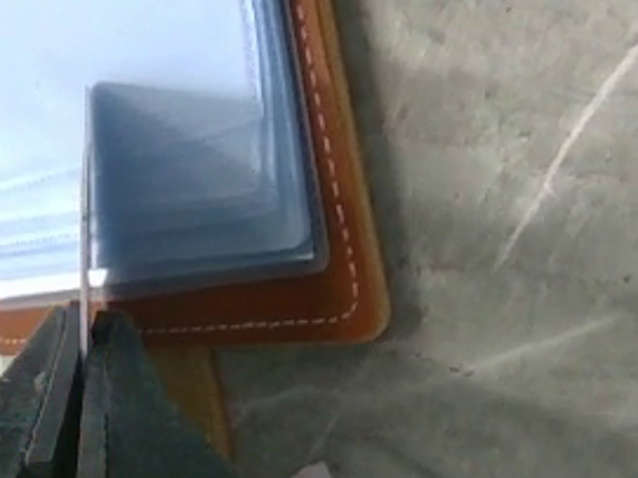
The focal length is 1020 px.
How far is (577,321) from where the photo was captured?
12.9 cm

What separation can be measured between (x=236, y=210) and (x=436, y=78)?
0.032m

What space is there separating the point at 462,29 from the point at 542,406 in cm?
4.8

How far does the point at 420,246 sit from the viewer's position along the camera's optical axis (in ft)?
0.462

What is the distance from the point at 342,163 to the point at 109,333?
0.125 ft

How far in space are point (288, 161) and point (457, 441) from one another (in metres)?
0.044

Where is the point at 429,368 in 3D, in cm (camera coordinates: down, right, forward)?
(1.7, 1.4, 14.3)

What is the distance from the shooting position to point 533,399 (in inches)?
5.29

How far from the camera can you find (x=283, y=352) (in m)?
0.160

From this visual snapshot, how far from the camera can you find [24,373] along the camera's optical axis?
111 millimetres

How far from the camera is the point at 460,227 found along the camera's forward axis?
137mm

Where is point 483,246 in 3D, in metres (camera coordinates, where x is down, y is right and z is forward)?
(0.001, 0.020, 0.135)

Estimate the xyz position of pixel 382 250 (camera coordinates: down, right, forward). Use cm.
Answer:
(0.2, 0.8, 14.5)

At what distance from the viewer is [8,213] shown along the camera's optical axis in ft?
0.560

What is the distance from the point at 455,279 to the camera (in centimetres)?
13.8

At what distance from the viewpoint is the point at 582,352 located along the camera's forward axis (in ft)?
0.424
